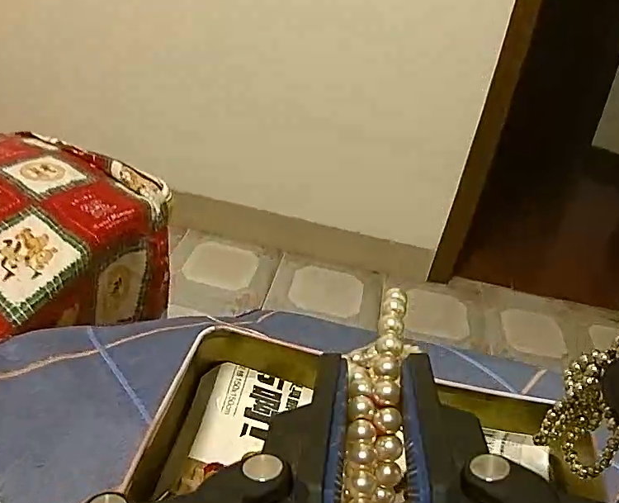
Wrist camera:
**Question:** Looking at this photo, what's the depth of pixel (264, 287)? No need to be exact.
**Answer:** 1.3 m

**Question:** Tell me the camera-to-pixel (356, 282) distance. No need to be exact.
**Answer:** 1.4 m

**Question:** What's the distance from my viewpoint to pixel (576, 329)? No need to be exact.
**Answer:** 1.4 m

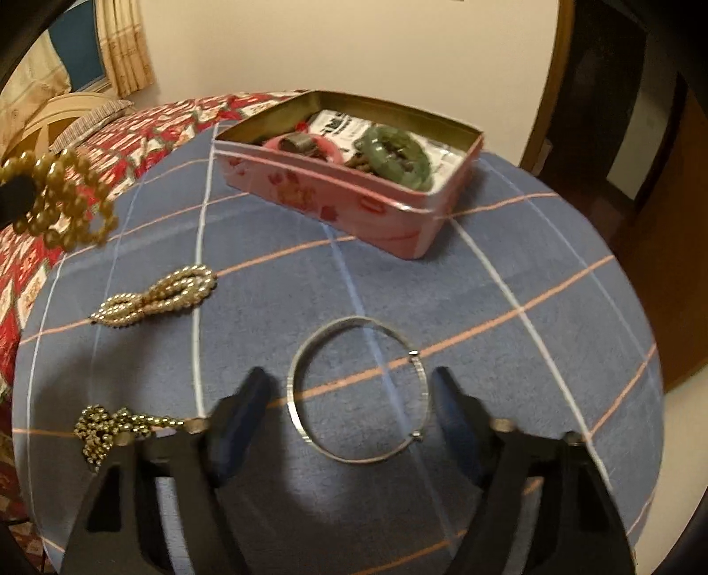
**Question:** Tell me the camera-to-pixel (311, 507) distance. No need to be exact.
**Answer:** 0.1 m

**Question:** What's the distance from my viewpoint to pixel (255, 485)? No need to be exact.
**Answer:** 0.1 m

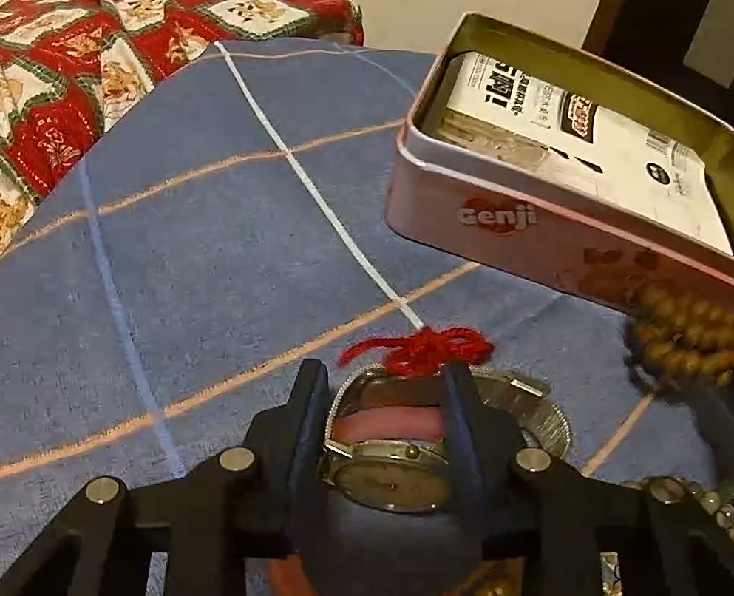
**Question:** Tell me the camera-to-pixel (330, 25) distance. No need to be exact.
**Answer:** 0.4 m

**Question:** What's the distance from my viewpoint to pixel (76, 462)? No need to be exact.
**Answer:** 0.1 m

